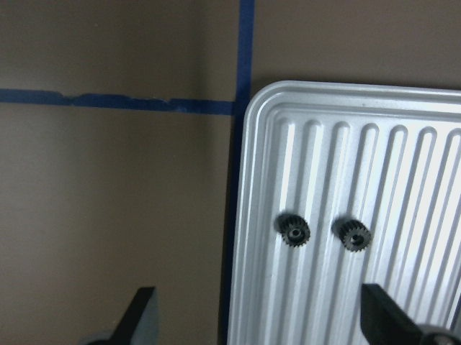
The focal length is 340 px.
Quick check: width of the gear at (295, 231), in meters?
0.020 m

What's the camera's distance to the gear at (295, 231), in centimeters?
25.1 cm

